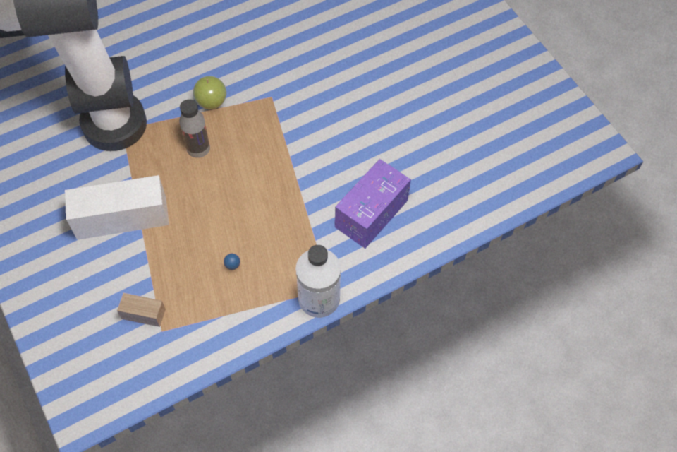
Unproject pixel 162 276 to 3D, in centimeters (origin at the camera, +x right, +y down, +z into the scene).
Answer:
(-29.5, 8.5, 146.7)

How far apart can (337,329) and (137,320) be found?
0.788 meters

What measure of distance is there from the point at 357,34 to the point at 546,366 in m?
0.922

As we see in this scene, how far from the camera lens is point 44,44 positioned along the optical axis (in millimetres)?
1707

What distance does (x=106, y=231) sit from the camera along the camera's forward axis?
58.75 inches

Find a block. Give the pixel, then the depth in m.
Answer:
[141,309], 1.399 m

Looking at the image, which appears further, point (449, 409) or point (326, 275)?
point (449, 409)

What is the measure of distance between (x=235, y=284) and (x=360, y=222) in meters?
0.233

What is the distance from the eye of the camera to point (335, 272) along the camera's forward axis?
4.385ft

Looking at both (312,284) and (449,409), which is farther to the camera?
(449,409)

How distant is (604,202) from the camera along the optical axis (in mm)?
2311

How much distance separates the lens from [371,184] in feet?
4.828

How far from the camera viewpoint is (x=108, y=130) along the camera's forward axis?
5.141 feet

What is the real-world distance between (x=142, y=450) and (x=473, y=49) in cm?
114.3

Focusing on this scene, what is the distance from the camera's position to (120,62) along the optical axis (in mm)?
1475

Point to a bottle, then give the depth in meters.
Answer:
(193, 129), 1.505 meters

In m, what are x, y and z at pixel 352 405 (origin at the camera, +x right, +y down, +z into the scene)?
(0.034, 0.417, 2.041)

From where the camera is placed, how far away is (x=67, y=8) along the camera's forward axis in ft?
3.939

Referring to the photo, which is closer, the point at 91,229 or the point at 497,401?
the point at 91,229
